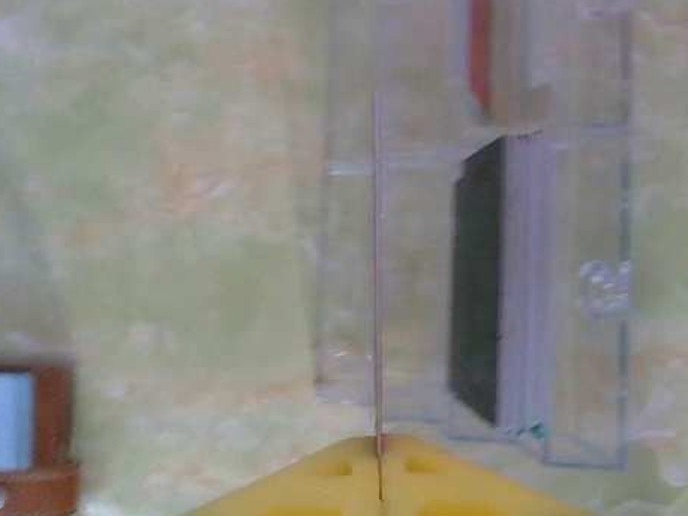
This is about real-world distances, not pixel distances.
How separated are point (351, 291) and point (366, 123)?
7.8cm

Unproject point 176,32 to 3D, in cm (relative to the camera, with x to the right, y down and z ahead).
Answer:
(-8.1, -10.9, 28.0)

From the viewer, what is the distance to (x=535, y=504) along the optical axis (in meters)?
0.068

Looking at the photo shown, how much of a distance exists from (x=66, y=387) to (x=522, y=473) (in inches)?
8.40

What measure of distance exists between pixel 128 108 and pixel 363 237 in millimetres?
129

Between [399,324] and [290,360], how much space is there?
53 millimetres

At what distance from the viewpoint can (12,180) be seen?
0.934ft

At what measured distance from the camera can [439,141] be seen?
0.877ft

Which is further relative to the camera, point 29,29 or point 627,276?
point 29,29

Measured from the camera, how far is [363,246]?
0.883 feet

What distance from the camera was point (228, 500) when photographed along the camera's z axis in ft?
0.240

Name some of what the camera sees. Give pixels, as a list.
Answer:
- clear stand (589, 176)
- cards (477, 279)

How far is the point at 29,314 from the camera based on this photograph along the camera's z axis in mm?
282

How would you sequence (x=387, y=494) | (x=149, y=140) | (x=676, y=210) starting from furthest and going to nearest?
(x=149, y=140), (x=676, y=210), (x=387, y=494)

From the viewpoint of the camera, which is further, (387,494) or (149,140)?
(149,140)

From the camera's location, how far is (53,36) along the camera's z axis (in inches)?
11.22

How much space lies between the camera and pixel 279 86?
0.275 metres

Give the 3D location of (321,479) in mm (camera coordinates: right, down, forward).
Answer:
(-3, 29, 77)
